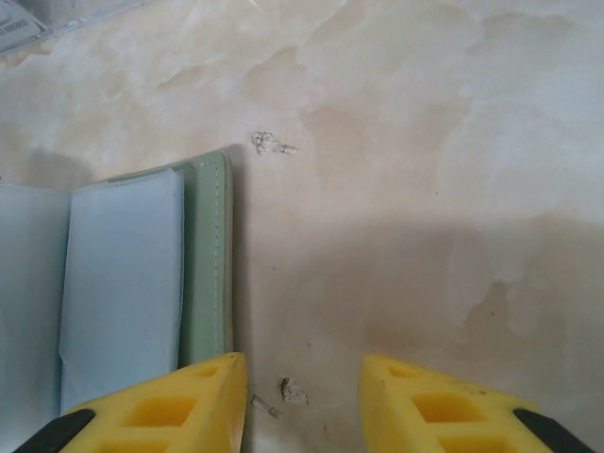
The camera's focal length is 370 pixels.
| which nearer the point at (411,319) vs the card holder at (203,265) | the point at (411,319) |
| the point at (4,226)–the card holder at (203,265) distance | 72 mm |
| camera-to-point at (593,263) distance | 75 mm |
| the point at (510,439) vs the point at (371,363) nearer | the point at (510,439) |
| depth at the point at (217,411) | 66 mm |
| depth to the point at (169,338) | 110 mm |
